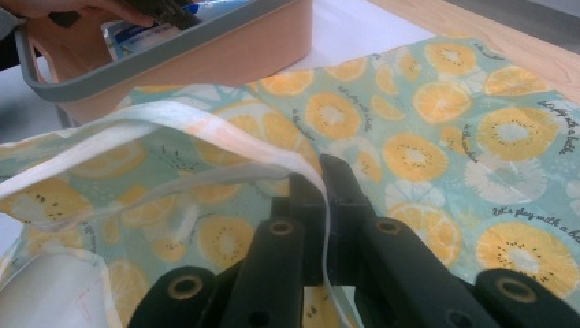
Check which of the surface at [517, 196] and the surface at [220, 19] is farther from the camera. Answer: The surface at [220, 19]
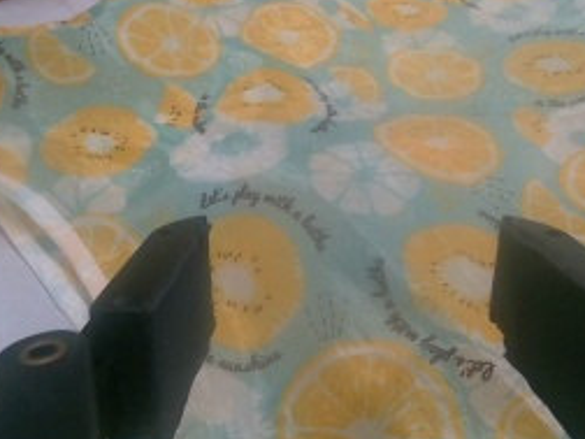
Check which of the surface at [68, 396] and the flat cloth seen at [465, 87] is farther from the camera. Answer: The flat cloth seen at [465, 87]
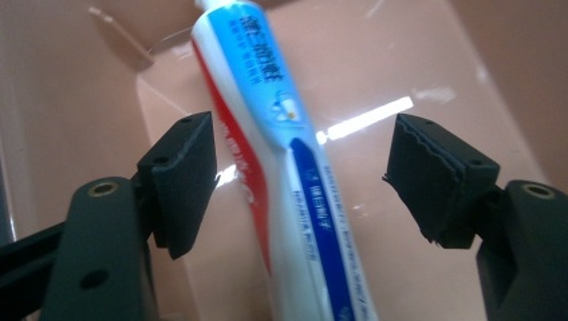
Check which of the toothpaste tube seen at [281, 149] and the surface at [452, 173] is farther from the camera. Answer: The toothpaste tube seen at [281, 149]
